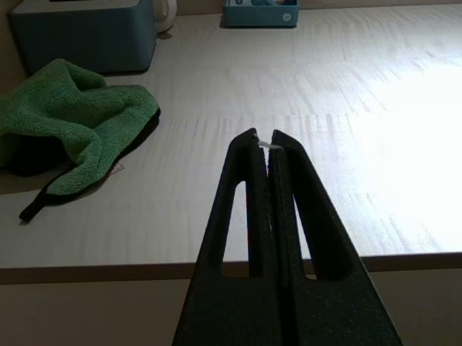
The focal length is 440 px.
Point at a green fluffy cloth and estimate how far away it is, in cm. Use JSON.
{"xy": [76, 117], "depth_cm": 42.6}
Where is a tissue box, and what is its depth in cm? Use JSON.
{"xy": [82, 24], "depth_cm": 53.5}
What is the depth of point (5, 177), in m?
0.424
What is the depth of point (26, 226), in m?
0.370
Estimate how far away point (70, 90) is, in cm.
41.9
